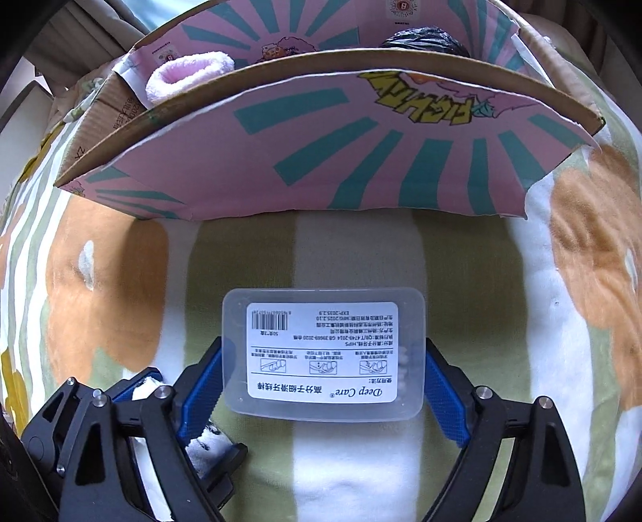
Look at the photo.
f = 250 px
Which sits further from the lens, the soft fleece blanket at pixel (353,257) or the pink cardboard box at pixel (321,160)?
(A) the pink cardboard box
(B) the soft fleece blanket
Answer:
B
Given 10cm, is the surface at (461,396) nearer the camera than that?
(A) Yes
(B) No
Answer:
A
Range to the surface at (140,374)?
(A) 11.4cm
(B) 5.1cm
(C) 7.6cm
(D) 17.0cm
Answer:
A
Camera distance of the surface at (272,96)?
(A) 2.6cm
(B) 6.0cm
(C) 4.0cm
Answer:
B
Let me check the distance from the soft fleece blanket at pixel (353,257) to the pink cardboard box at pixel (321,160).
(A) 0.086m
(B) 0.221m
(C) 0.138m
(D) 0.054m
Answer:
D
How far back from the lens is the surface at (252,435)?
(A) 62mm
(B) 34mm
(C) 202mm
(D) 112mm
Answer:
D
